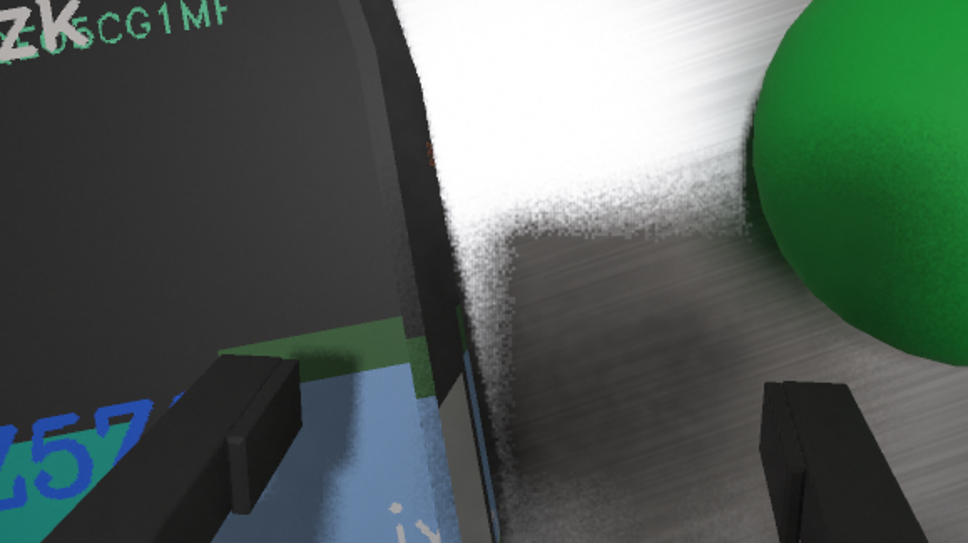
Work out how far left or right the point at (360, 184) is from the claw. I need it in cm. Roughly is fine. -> 3cm left
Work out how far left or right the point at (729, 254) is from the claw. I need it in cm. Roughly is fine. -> 3cm right
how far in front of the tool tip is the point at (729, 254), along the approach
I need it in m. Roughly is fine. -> ~0.04m
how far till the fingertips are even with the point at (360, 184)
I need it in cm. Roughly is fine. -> ~4cm
